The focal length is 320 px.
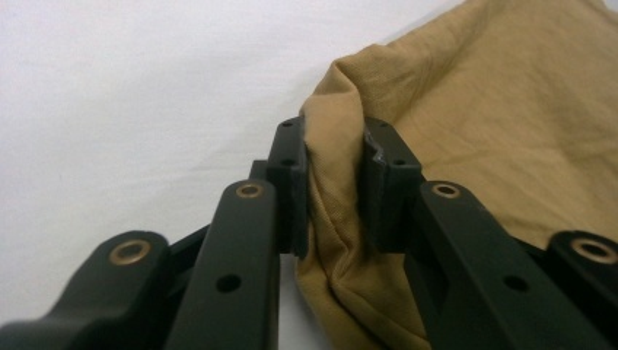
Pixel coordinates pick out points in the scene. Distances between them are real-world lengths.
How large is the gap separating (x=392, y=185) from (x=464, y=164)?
0.047 m

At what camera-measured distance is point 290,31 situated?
14.3 cm

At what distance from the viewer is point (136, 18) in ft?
0.430

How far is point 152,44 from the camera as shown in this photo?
126mm

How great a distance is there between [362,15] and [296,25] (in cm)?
3.6

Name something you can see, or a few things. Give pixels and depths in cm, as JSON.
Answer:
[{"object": "cloth", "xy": [467, 110], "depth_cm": 11.8}]

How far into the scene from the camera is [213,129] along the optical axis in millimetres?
114

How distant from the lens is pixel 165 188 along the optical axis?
10.2 cm

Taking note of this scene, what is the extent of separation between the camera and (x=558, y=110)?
118 mm

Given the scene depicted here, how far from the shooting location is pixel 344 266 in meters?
0.084

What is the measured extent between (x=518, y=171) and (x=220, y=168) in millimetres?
102

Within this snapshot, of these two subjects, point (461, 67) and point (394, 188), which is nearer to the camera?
point (394, 188)

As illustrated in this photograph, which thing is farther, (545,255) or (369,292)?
(369,292)

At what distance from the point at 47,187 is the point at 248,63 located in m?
0.082

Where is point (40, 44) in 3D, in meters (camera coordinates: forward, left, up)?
(0.117, 0.101, 0.049)

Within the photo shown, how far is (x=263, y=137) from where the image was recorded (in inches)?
4.58

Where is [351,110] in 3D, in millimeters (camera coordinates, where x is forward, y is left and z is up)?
(96, -13, 20)
